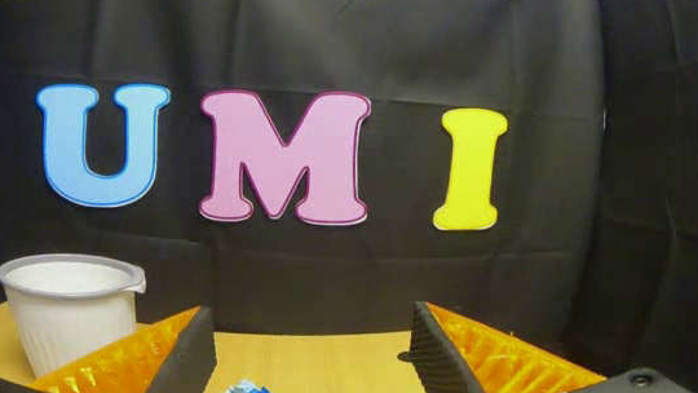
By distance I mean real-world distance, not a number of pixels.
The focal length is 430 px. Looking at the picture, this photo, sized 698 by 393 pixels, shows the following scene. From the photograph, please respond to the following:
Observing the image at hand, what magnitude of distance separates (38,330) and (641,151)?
1.213m

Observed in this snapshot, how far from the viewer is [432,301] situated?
3.108 ft

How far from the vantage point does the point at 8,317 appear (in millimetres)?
731

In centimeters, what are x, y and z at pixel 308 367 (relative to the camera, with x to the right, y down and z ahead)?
(-7.2, 39.5, 76.6)

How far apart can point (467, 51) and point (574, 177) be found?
441 mm

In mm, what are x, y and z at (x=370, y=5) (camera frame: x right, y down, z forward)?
(57, -480, 833)

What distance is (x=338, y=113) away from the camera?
0.849m

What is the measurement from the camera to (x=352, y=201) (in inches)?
34.72

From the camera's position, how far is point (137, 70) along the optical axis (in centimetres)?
78.8

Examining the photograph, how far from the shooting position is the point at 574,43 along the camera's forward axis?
34.64 inches

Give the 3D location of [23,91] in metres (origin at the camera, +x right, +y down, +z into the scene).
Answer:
(-0.769, -0.253, 0.724)

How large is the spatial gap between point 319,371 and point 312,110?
60.8 cm

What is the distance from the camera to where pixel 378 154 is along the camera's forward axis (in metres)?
0.874

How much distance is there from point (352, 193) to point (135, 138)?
19.47 inches

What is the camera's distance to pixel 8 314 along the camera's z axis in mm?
745

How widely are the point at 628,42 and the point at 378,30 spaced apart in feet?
2.164

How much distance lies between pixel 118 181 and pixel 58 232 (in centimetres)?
22.8

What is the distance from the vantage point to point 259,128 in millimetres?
837
